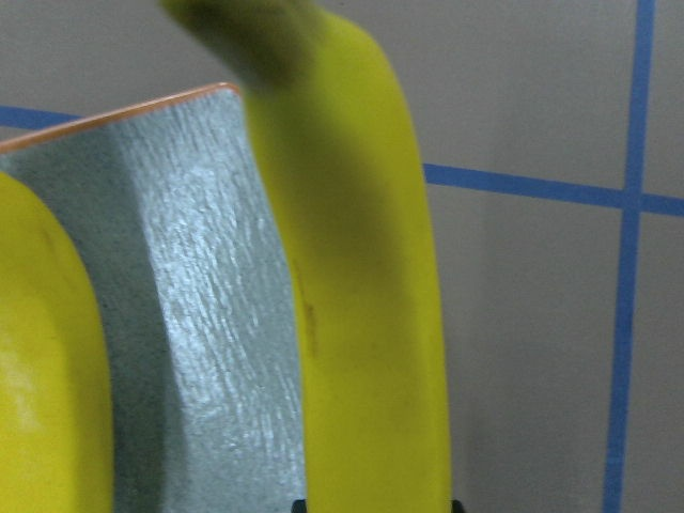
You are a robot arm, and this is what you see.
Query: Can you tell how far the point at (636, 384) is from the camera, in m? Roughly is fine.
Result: 0.26m.
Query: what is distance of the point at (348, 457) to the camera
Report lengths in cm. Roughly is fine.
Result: 13cm.
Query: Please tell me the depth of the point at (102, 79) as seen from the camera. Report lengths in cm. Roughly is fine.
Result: 25cm.
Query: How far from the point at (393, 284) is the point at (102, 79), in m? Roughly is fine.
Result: 0.20m.
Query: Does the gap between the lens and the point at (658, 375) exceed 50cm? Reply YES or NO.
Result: NO.
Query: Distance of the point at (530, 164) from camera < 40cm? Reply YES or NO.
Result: YES.
